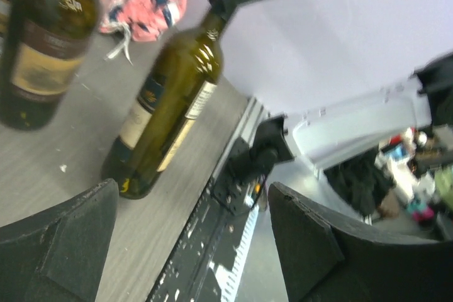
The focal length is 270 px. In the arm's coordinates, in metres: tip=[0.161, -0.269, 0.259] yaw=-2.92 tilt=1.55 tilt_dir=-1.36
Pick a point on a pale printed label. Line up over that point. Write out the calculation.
Pale printed label: at (138, 116)
Where the gripper would land: (66, 277)
Gap right in the picture ~ -0.001 m
Gap up in the picture ~ 0.140 m
Picture right, in the arm's axes = (cos(yaw), sin(yaw)) = (cos(-2.92), sin(-2.92)) = (-0.976, -0.220)
Picture up, in the arm's axes = (-sin(yaw), cos(yaw)) = (0.220, -0.976)
Move = gap right * picture right + gap up * picture up = -0.001 * (-0.976, -0.220) + 0.140 * (0.220, -0.976) = (0.032, -0.136) m
New position = tip + move = (0.161, -0.269) + (0.032, -0.136) = (0.193, -0.405) m
Distance to move = sqrt(0.032**2 + (-0.136)**2) = 0.140 m
Lined up before the move (within 0.02 m)? 0.140 >= 0.02, so no
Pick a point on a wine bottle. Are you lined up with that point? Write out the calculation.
Wine bottle: at (51, 24)
Where the gripper would land: (66, 277)
Gap right in the picture ~ -0.108 m
Gap up in the picture ~ 0.149 m
Picture right, in the arm's axes = (cos(yaw), sin(yaw)) = (cos(-2.92), sin(-2.92)) = (-0.976, -0.220)
Picture up, in the arm's axes = (-sin(yaw), cos(yaw)) = (0.220, -0.976)
Move = gap right * picture right + gap up * picture up = -0.108 * (-0.976, -0.220) + 0.149 * (0.220, -0.976) = (0.138, -0.122) m
New position = tip + move = (0.161, -0.269) + (0.138, -0.122) = (0.299, -0.391) m
Distance to move = sqrt(0.138**2 + (-0.122)**2) = 0.184 m
Lined up (within 0.02 m)? 0.184 >= 0.02, so no
